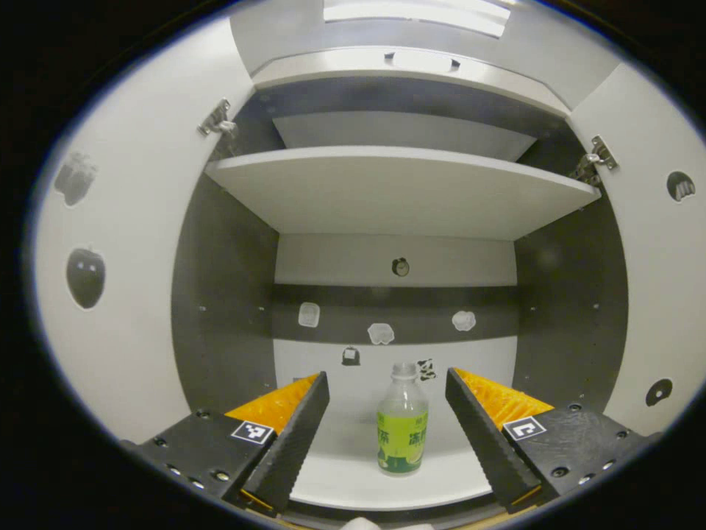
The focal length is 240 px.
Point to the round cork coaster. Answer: This image doesn't seem to have a round cork coaster in it.
Which of the two, the point at 487,226 or the bottle, is further from the camera? Answer: The point at 487,226.
